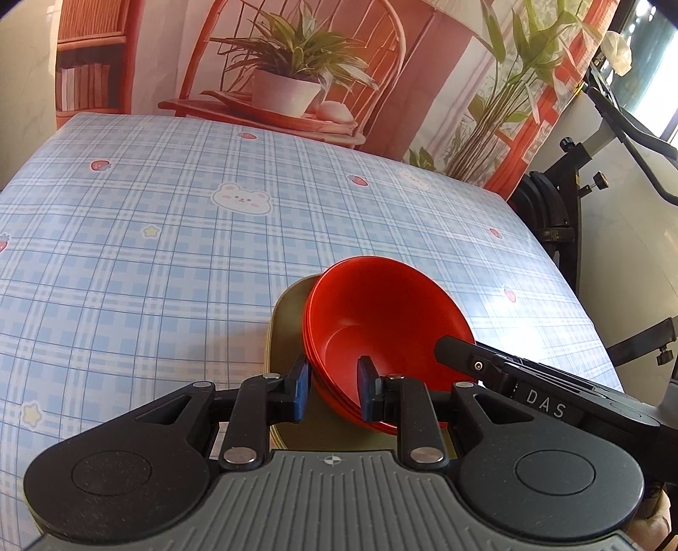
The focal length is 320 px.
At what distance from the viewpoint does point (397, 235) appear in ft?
1.290

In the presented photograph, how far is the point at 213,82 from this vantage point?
0.510 m

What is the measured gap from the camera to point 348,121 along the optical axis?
2.127 ft

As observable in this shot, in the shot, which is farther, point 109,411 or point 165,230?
point 165,230

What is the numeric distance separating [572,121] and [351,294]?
139.5cm

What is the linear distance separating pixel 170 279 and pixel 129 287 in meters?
0.037

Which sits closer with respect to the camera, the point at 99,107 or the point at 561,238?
the point at 99,107

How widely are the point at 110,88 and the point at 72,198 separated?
15.96 inches

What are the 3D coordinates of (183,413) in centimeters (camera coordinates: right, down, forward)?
(-4.0, 3.4, 7.4)

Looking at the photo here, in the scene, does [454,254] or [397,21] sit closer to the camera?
[454,254]

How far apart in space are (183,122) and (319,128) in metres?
0.324

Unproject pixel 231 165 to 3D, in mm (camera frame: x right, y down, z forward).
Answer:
(-129, -155, 371)

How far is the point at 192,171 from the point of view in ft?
1.100

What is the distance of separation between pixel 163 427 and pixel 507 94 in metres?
0.894

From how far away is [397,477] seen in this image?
0.174 ft

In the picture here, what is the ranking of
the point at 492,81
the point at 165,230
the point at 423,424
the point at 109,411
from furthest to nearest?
the point at 492,81 → the point at 165,230 → the point at 109,411 → the point at 423,424

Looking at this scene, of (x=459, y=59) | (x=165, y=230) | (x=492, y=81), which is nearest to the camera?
(x=165, y=230)

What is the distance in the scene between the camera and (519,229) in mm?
591

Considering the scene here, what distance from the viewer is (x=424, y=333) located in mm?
205

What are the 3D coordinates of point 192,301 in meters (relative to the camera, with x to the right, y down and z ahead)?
(-0.111, 0.012, 0.234)

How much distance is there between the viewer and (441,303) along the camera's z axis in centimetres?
20.3

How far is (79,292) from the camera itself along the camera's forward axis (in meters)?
0.194

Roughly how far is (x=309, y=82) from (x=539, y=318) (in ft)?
1.983
